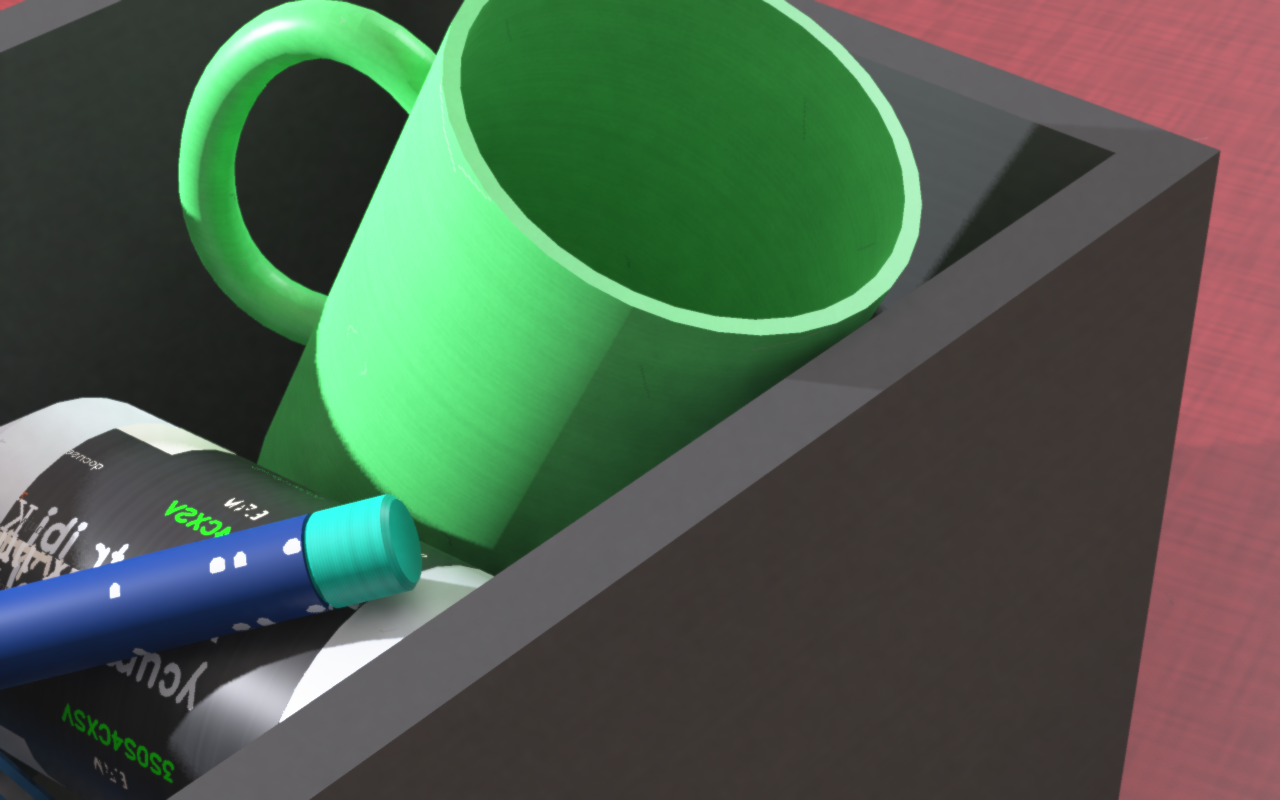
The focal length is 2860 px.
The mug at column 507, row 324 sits 447 mm from the camera.
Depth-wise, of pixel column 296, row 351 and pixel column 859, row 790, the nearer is pixel column 859, row 790.
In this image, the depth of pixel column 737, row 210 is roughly 517 mm.
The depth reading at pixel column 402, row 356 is 468 mm.
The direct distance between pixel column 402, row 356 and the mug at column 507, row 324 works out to 28 mm.
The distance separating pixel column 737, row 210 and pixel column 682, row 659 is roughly 123 mm.
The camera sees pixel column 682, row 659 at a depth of 419 mm.
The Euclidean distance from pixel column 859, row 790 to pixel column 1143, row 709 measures 173 mm.
